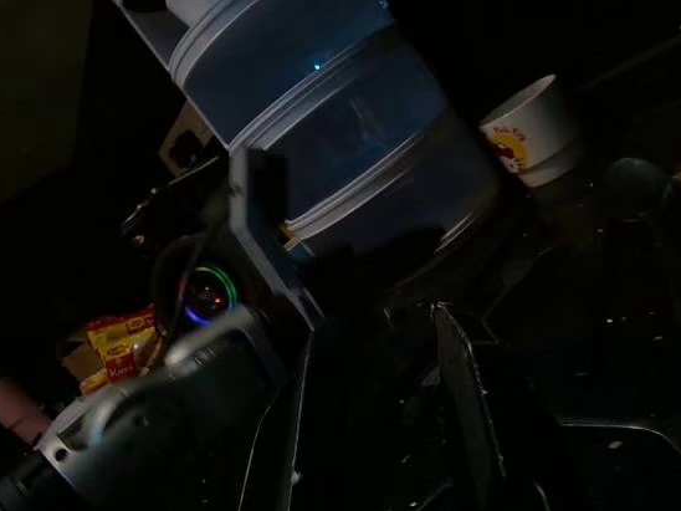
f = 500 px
[request] Q: distance between the surface at 664,156 and the surface at 395,357?
[reply] Roughly 25.7cm
[request] Find the depth of the surface at 664,156.
[reply] Roughly 37.2cm
[request] what is distance of the surface at 395,357 to the camera
[reply] Roughly 38.6cm
